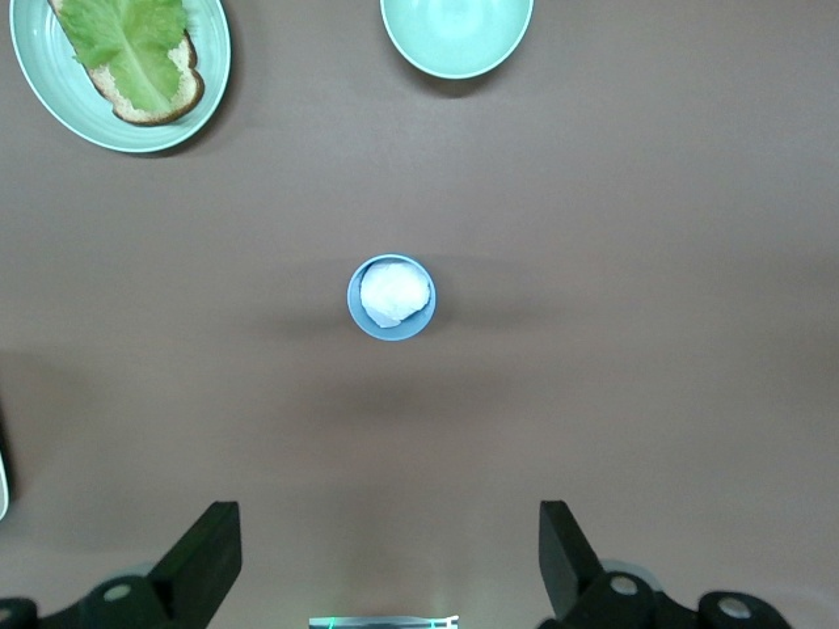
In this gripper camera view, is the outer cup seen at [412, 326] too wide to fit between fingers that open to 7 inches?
Nope
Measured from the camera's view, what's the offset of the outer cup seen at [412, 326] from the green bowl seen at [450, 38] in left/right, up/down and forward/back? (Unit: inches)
Left by 1.4 inches; down by 11.1 inches; back by 0.2 inches
